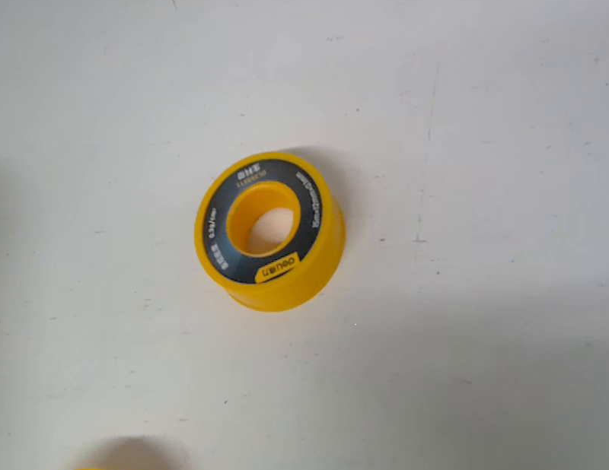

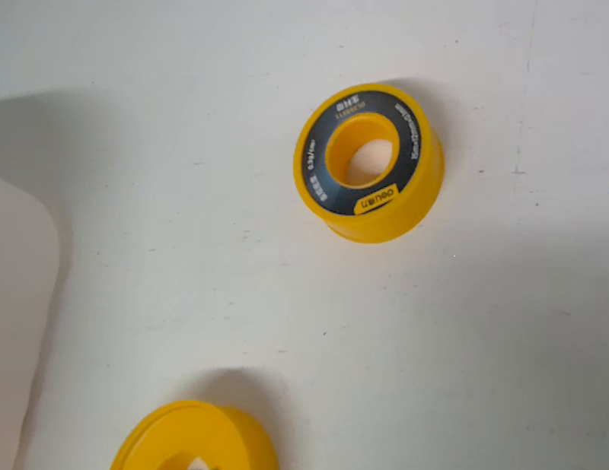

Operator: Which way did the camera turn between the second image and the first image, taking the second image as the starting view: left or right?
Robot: Right
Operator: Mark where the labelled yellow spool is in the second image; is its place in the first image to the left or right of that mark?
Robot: Left
